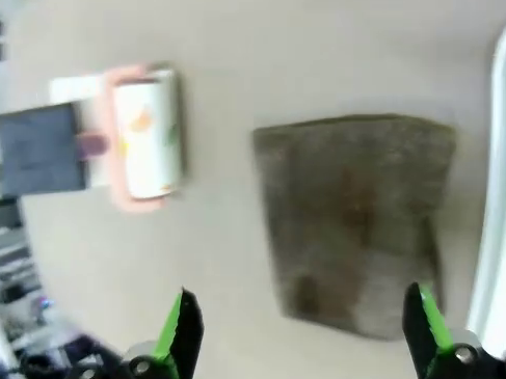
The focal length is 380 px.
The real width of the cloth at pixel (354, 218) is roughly 14.0 cm.
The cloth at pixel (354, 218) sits 28.1 cm from the camera.
